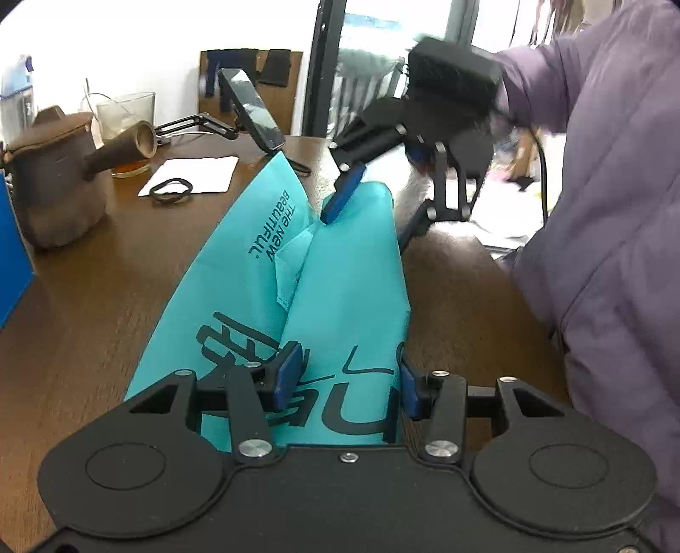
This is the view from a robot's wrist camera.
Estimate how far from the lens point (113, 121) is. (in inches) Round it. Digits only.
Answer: 11
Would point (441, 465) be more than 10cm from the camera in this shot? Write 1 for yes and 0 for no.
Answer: 0
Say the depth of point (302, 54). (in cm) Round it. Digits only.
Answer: 92
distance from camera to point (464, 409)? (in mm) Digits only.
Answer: 75
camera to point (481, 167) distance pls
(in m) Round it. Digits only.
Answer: 0.23
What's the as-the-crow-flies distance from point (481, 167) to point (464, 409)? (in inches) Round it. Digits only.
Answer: 8
